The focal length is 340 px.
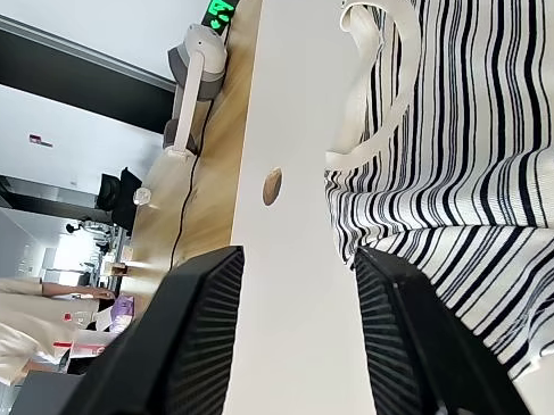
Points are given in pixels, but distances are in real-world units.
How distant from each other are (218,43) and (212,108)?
0.141m

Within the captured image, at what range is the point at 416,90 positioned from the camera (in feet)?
0.752

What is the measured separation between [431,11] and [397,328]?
0.247m

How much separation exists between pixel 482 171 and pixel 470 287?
0.059m

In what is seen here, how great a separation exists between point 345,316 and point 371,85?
0.178 m

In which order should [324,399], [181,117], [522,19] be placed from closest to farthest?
[522,19] < [324,399] < [181,117]

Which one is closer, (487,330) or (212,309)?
(212,309)

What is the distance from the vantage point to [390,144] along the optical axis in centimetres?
23.8

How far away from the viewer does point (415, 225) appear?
0.646 feet

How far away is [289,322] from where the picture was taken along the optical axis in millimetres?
314

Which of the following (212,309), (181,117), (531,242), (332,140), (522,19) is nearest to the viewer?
(212,309)

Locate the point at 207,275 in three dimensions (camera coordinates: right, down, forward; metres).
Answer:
(-0.015, 0.015, 0.075)

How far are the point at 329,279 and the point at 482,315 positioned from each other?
0.136 m

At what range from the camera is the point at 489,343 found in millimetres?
145

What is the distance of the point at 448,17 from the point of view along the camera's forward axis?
0.221m

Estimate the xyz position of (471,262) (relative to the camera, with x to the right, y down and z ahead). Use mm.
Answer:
(98, 27, 164)

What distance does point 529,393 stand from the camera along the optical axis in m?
0.130

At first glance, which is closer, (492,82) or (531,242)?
(531,242)

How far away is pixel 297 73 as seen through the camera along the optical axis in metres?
0.429

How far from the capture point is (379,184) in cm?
23.8

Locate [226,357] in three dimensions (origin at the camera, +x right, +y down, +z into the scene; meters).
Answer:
(-0.012, 0.035, 0.079)

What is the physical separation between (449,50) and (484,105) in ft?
0.161
